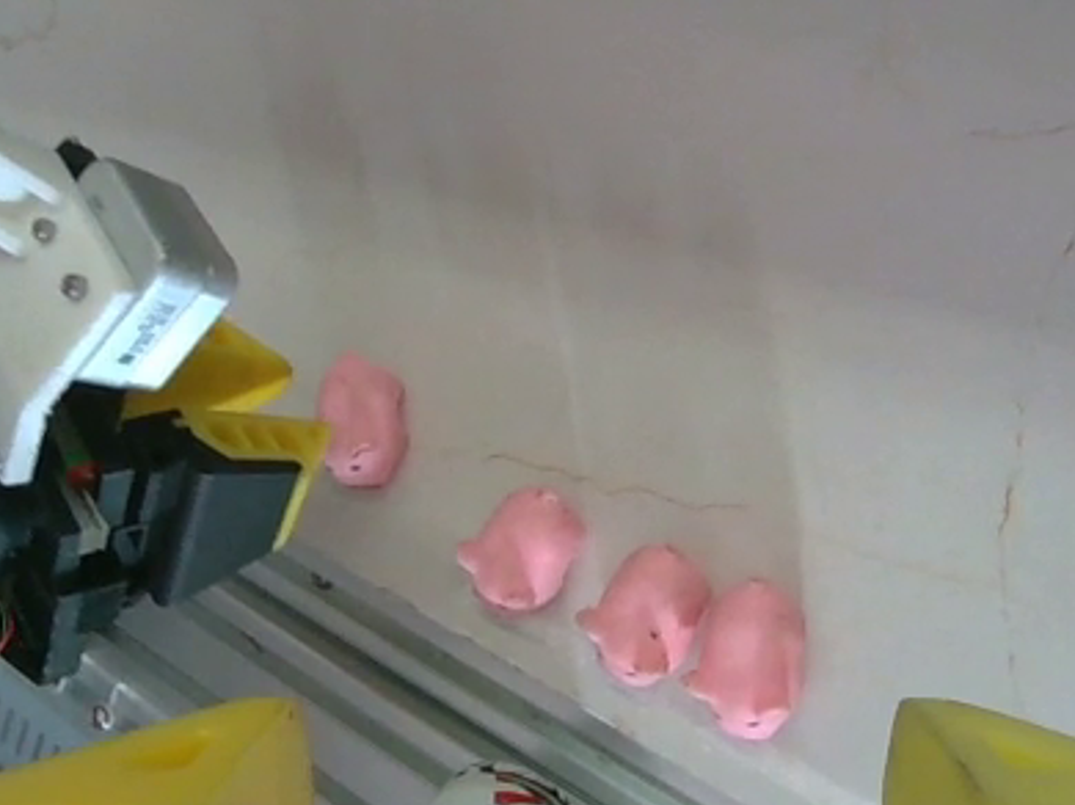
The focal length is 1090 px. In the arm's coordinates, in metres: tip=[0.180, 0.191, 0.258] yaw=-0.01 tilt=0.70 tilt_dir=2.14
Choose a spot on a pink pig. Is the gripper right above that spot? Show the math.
Pink pig: at (640, 627)
Where the gripper would land: (950, 561)
Error right in the picture ≈ -0.089 m
Error up in the picture ≈ -0.022 m
Picture right, in the arm's axes = (cos(yaw), sin(yaw)) = (cos(-0.01), sin(-0.01)) = (1.000, -0.010)
Picture up, in the arm's axes = (-sin(yaw), cos(yaw)) = (0.010, 1.000)
Move = error right * picture right + error up * picture up = -0.089 * (1.000, -0.010) + (-0.022) * (0.010, 1.000) = (-0.089, -0.021) m
New position = tip + move = (0.180, 0.191) + (-0.089, -0.021) = (0.091, 0.170) m
Distance to move = sqrt((-0.089)^2 + (-0.021)^2) = 0.091 m
Lined up (within 0.02 m)? 0.091 >= 0.02, so no
